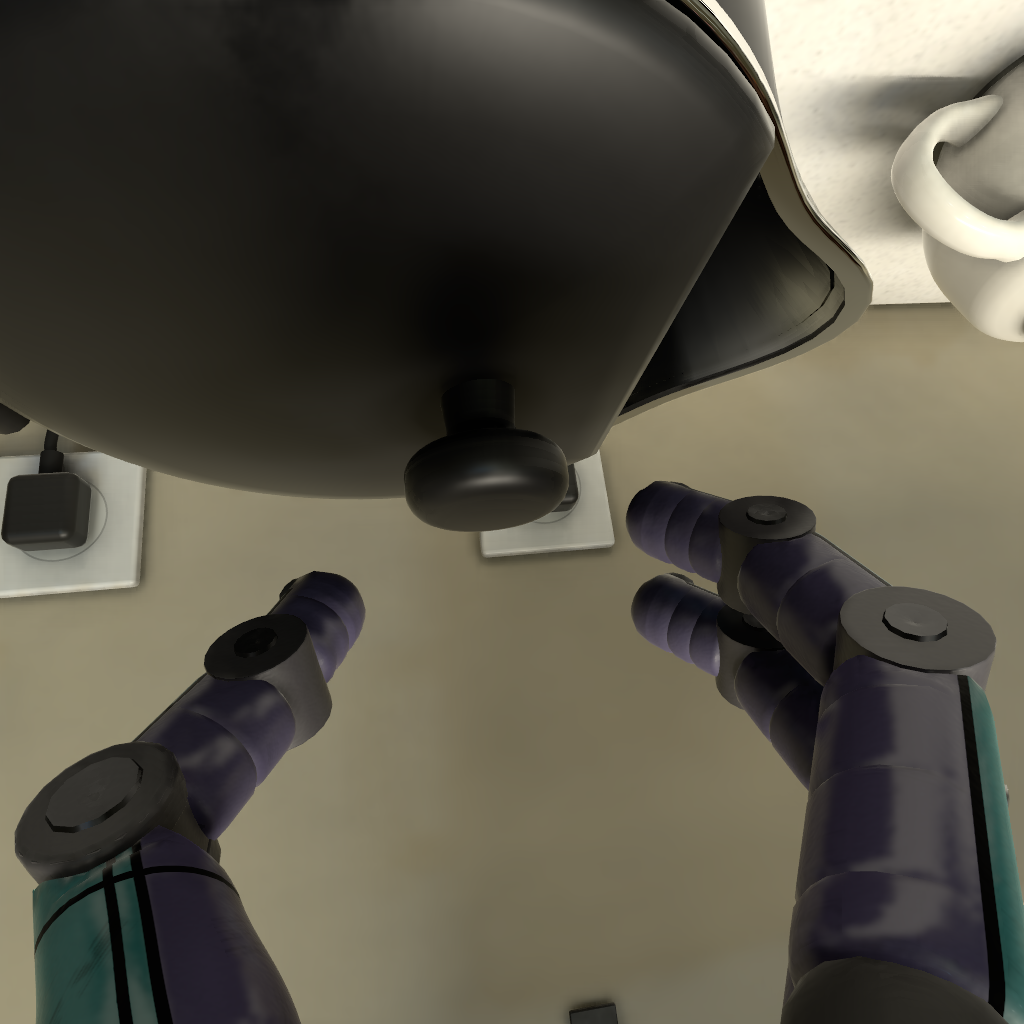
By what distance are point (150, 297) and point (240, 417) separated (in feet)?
0.090

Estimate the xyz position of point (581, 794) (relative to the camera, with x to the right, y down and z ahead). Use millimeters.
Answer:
(39, 158, 368)

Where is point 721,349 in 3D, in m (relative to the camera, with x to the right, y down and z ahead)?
(0.041, -0.032, 0.128)

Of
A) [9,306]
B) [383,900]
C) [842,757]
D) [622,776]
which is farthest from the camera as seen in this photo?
[622,776]

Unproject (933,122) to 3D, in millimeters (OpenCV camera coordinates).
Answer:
(183, -169, 285)

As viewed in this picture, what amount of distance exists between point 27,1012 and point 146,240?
0.406 meters

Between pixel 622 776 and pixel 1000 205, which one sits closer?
pixel 1000 205

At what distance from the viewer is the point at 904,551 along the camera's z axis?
44.0 cm

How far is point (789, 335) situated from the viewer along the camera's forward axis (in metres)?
0.121

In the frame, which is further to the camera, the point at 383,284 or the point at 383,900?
the point at 383,900

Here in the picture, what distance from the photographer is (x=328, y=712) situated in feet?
0.272

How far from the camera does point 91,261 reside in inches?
2.66

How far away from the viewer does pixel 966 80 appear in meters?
0.320

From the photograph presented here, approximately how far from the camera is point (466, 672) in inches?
15.04

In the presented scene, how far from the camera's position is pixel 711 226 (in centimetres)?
7.7

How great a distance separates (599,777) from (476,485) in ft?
1.080

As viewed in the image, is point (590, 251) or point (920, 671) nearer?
point (920, 671)

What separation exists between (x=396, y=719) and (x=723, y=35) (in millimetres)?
357

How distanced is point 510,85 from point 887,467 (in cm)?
48.1

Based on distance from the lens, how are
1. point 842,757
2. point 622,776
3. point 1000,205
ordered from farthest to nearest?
point 622,776
point 1000,205
point 842,757

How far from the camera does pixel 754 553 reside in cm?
7.2

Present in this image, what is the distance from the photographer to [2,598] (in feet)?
1.202

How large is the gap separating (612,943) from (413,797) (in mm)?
129
